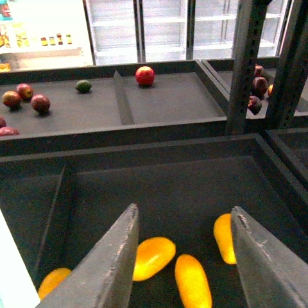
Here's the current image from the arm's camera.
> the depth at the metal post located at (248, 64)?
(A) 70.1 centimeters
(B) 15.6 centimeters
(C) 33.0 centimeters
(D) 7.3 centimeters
A
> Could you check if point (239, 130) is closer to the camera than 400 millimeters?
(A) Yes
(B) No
B
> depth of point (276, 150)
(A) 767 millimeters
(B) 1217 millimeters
A
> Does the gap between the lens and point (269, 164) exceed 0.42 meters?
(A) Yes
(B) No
A
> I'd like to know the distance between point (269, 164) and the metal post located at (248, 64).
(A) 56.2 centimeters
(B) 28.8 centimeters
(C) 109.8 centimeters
B
